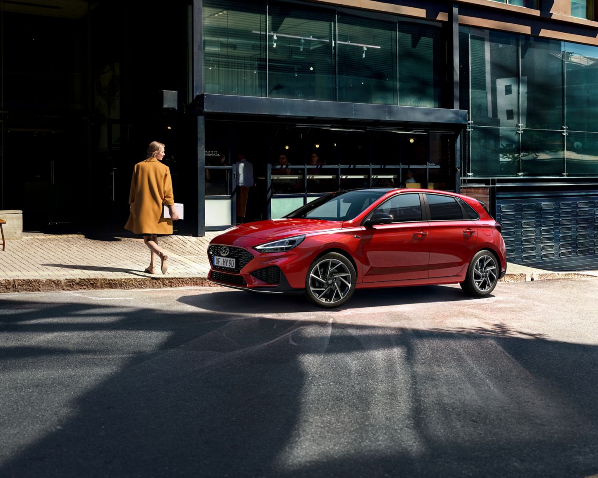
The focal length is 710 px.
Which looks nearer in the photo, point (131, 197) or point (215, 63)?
point (131, 197)

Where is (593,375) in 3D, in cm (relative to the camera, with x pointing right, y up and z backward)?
(246, -114, -595)

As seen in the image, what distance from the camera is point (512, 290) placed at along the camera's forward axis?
11.8 m

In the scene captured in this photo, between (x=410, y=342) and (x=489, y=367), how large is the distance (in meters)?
1.05

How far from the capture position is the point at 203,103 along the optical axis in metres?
16.2

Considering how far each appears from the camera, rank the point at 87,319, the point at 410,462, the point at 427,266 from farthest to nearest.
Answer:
the point at 427,266
the point at 87,319
the point at 410,462

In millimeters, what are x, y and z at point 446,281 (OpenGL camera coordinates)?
(2072, -596, -10022)

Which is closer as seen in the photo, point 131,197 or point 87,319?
point 87,319

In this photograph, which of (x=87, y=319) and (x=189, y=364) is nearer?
(x=189, y=364)

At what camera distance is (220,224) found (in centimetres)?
1733

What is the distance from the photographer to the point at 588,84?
82.2 feet

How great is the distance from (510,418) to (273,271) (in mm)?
4259

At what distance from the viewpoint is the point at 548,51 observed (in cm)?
2384

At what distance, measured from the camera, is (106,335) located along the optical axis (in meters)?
6.99

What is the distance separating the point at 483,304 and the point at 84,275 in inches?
225

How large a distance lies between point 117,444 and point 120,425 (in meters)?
0.34

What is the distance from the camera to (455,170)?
21.1 m

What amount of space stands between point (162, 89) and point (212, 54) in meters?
2.07

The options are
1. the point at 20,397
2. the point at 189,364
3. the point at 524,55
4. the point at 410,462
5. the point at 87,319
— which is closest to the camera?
the point at 410,462

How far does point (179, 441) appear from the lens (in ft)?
13.6

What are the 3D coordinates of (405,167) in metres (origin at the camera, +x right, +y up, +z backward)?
(3.06, 2.06, -20.48)

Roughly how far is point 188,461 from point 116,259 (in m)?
9.28

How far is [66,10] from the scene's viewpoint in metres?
23.4
